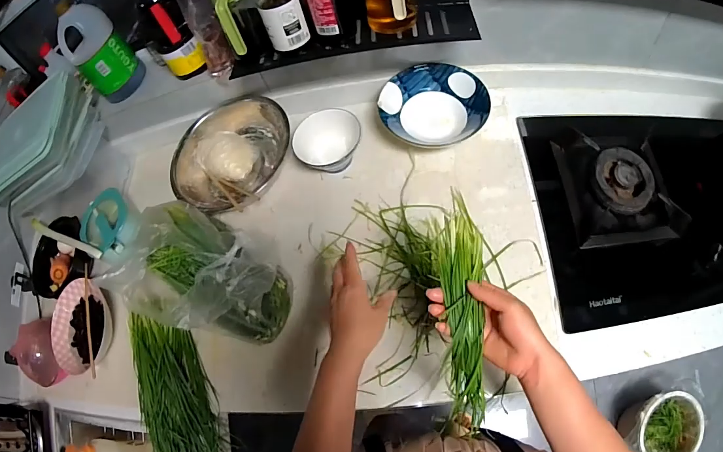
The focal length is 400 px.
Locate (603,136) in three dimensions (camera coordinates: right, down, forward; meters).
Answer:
(0.487, -0.196, 0.707)

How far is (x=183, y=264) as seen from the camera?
0.670 m

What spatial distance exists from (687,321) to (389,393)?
0.548 meters

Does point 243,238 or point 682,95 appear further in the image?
point 682,95

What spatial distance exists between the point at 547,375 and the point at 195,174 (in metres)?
0.759

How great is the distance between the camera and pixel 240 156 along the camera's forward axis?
78.1cm

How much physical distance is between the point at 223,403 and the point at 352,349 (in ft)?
1.221

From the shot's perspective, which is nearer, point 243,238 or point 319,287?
point 243,238

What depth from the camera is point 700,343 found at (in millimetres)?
495

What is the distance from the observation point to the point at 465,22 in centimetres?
56.8

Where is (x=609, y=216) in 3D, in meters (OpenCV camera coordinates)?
(0.442, -0.024, 0.625)

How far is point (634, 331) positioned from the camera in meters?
0.547

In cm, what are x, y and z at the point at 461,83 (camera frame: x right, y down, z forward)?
(18.4, -27.8, 72.6)

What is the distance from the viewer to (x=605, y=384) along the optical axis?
1.176 metres

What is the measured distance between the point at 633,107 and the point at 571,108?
0.148 m

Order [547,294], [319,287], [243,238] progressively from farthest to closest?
1. [319,287]
2. [547,294]
3. [243,238]

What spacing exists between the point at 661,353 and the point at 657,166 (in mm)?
379

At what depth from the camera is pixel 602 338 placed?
55.9 cm

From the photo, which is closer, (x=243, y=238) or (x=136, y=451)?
(x=243, y=238)

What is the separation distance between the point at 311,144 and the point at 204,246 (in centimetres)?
27.1

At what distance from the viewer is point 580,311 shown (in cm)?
58.2

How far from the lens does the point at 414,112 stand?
0.821 meters

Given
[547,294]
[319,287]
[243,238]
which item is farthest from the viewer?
[319,287]
